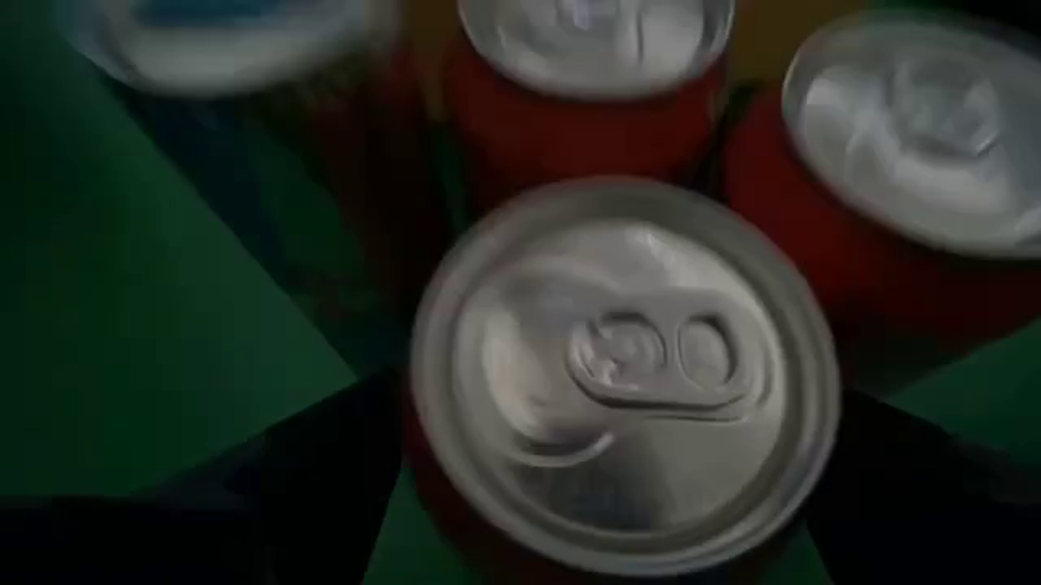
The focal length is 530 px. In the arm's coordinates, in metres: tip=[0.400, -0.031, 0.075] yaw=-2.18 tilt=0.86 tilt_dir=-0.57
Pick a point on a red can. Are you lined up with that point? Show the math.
Red can: pixel (627, 382)
Spot straight below the gripper: (573, 384)
Gap right in the picture ≈ 0.005 m
Gap up in the picture ≈ -0.012 m
Picture right, in the arm's axes = (cos(yaw), sin(yaw)) = (cos(-2.18), sin(-2.18)) = (-0.572, -0.820)
Picture up, in the arm's axes = (-sin(yaw), cos(yaw)) = (0.820, -0.572)
Move = gap right * picture right + gap up * picture up = 0.005 * (-0.572, -0.820) + (-0.012) * (0.820, -0.572) = (-0.013, 0.003) m
Goal = tip + move = (0.400, -0.031) + (-0.013, 0.003) = (0.387, -0.028) m
Length of the move = sqrt((-0.013)^2 + 0.003^2) = 0.013 m
Lined up (within 0.02 m)? 0.013 < 0.02, so yes
